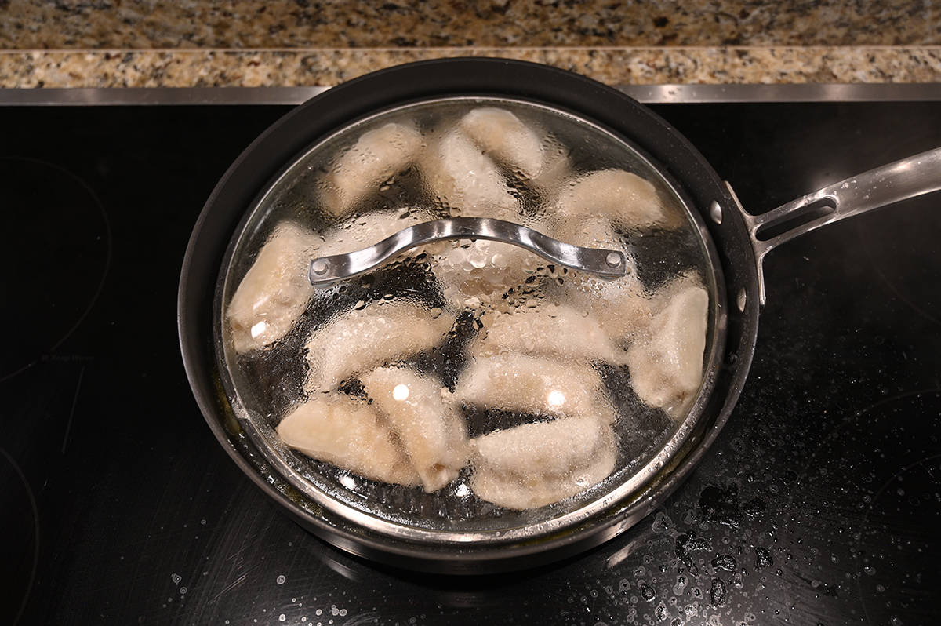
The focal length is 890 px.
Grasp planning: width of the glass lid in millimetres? 272 mm
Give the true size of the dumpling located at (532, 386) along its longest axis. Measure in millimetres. 78 mm
